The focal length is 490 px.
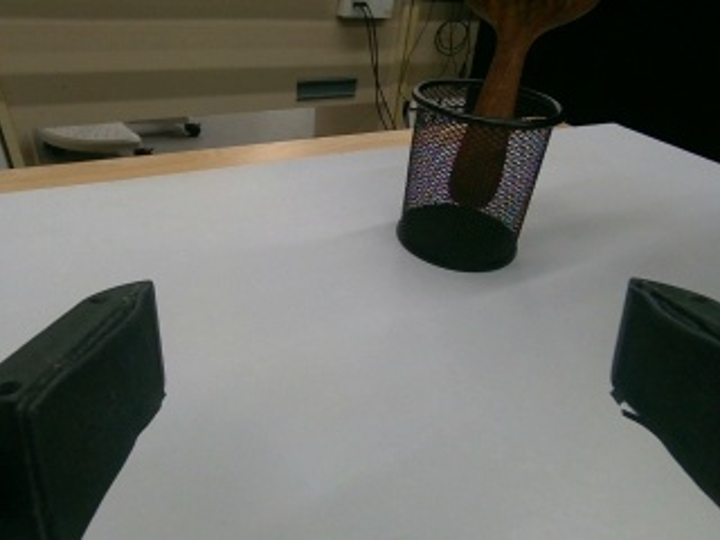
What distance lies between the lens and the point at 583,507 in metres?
0.188

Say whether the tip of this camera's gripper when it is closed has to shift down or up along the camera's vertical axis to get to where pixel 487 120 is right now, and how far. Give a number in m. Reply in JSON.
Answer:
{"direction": "up", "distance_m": 0.087}

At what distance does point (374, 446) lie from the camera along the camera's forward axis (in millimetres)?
199

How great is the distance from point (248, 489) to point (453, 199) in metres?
0.196

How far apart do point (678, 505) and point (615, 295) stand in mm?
143

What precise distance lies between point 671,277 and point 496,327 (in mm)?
150

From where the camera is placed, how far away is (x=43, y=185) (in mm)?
389

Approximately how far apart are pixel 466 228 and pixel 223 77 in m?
1.280

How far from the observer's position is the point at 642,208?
1.391 feet

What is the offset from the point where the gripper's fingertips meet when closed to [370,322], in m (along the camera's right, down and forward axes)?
(0.002, 0.021, 0.149)

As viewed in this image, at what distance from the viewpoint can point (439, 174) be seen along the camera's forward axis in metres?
0.294

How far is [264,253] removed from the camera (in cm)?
30.8

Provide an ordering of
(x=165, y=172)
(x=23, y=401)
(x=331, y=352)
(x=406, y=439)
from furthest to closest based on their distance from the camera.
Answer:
(x=165, y=172) → (x=331, y=352) → (x=406, y=439) → (x=23, y=401)

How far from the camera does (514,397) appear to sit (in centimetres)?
23.0

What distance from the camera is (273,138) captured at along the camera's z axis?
7.053 feet

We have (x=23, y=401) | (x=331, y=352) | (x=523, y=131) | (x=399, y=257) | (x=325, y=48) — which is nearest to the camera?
(x=23, y=401)

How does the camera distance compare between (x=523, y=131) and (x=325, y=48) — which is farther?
(x=325, y=48)

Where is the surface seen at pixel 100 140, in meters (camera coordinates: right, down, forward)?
(-0.926, -0.461, 1.683)

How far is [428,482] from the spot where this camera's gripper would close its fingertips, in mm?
107

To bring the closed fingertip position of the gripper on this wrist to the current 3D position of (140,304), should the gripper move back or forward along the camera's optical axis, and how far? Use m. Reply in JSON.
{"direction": "back", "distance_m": 0.034}

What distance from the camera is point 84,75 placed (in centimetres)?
119.2

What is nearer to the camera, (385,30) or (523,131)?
(523,131)

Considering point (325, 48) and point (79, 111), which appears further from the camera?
point (325, 48)

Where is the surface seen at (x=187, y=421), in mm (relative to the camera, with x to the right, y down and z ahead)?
(-71, 63, 198)

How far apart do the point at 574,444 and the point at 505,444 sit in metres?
0.031

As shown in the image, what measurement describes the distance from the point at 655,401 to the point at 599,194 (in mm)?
397

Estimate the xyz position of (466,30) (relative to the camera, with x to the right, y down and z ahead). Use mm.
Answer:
(355, -803, 1652)
